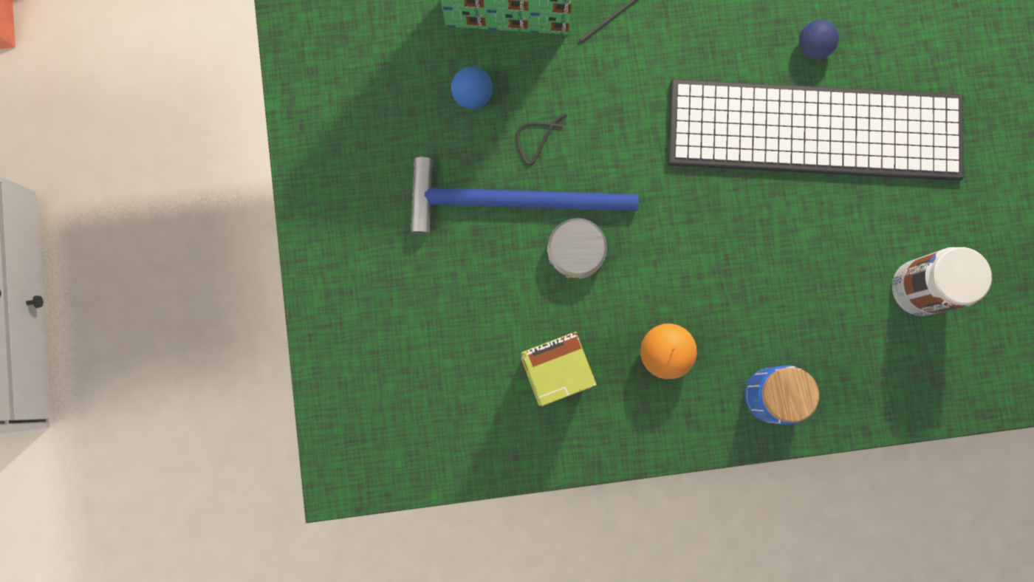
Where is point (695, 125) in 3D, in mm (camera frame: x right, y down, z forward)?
(264, -245, 1319)

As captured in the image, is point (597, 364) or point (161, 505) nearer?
point (597, 364)

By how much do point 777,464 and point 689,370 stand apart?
730 millimetres

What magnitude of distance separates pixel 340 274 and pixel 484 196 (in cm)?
24.0

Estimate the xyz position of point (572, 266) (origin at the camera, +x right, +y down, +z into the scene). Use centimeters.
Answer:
(7.9, -3.4, 127.5)

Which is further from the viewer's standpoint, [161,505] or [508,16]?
[161,505]

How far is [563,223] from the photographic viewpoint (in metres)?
1.284

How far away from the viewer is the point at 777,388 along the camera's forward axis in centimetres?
118.9

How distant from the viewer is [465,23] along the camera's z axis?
52.68 inches

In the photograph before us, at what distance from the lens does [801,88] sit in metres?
1.328

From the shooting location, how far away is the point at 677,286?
4.286ft

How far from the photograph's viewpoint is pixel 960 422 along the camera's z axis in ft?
4.205

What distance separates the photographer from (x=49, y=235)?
77.46 inches

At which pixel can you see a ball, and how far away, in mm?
(818, 39), 1296 mm

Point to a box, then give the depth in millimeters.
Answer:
(557, 369), 1091 millimeters

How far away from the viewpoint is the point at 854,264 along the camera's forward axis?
51.57 inches

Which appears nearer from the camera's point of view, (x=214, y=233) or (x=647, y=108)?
(x=647, y=108)

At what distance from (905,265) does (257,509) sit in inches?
53.68

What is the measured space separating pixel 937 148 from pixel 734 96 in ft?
1.009
